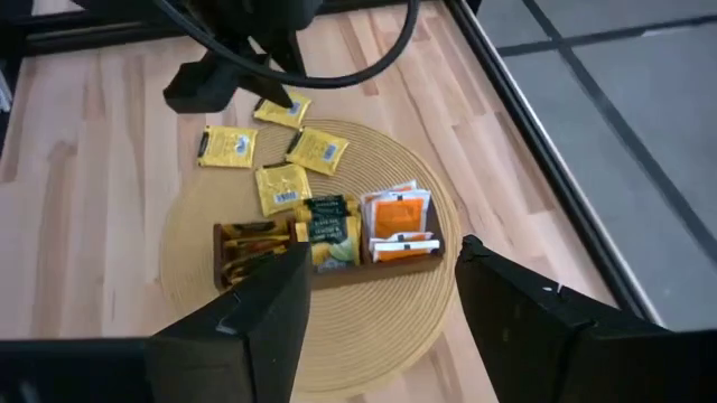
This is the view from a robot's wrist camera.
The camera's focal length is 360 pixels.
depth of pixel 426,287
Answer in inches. 16.9 inches
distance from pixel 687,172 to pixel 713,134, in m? 0.293 metres
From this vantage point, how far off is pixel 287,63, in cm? 34.7 centimetres
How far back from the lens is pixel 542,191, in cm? 49.7 centimetres
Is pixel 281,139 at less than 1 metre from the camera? yes
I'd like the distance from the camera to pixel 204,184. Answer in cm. 48.6 centimetres
